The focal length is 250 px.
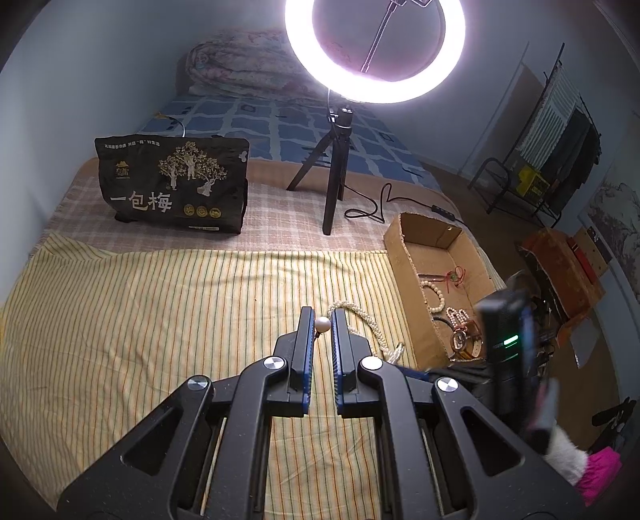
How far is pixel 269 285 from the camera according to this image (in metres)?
0.31

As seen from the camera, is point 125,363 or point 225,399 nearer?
point 225,399

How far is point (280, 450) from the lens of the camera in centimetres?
18.5

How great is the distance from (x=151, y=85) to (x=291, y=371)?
0.94 metres

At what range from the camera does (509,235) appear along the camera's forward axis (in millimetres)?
1497

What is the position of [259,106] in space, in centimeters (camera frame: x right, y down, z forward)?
(-23.7, -57.0, 82.3)

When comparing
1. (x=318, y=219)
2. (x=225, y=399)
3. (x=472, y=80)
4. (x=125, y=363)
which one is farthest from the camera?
(x=472, y=80)

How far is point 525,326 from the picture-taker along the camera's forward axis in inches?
3.91

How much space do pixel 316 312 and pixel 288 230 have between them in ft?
0.48

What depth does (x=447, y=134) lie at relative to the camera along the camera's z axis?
5.435ft

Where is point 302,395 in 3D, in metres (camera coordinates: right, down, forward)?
(-0.006, 0.045, 0.068)

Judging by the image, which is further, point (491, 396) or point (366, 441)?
point (366, 441)

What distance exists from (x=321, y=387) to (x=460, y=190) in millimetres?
1959

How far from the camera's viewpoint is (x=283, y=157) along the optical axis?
58.3cm

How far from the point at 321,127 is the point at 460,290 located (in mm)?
716

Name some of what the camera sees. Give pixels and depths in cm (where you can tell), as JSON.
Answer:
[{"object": "single round pearl", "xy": [322, 325], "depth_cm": 12.0}, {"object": "ring light", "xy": [375, 52]}, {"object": "black bag", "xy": [171, 186], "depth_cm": 28.5}]

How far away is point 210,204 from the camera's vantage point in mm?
306

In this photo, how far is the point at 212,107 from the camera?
730 mm
